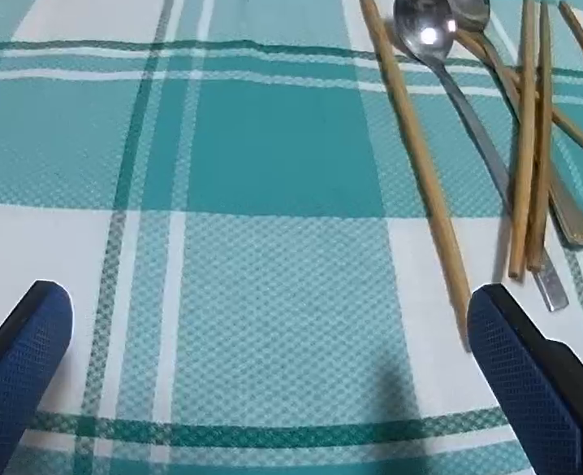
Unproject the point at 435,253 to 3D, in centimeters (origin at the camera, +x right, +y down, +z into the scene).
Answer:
(5.2, 0.7, 17.7)

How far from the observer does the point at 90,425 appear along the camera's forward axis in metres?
0.130

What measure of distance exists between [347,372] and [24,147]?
0.488 feet

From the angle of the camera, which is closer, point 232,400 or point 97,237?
point 232,400

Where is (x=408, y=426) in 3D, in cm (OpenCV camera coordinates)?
(3.5, 5.8, 14.2)

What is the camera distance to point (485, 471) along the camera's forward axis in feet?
0.443

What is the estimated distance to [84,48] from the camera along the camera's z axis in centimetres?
21.4

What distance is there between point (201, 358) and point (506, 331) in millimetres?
88

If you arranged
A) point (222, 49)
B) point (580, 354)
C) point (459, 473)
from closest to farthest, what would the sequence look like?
point (459, 473), point (580, 354), point (222, 49)

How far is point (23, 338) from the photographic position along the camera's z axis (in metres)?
0.091

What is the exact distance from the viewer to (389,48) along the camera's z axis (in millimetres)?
232

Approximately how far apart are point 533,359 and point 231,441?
8.6cm

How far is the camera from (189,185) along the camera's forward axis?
18.1 cm

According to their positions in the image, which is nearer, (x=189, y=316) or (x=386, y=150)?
(x=189, y=316)

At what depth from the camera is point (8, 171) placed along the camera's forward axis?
17.3 centimetres

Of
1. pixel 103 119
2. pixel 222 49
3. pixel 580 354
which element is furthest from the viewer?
pixel 222 49

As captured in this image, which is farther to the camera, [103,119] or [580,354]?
[103,119]

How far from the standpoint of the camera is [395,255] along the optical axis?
0.175 meters

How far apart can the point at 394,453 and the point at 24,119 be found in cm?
18.9

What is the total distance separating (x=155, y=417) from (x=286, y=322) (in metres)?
0.050

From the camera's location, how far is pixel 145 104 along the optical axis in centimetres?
20.0

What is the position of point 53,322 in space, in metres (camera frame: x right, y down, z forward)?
(-0.055, 0.022, 0.108)

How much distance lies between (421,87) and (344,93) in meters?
0.040
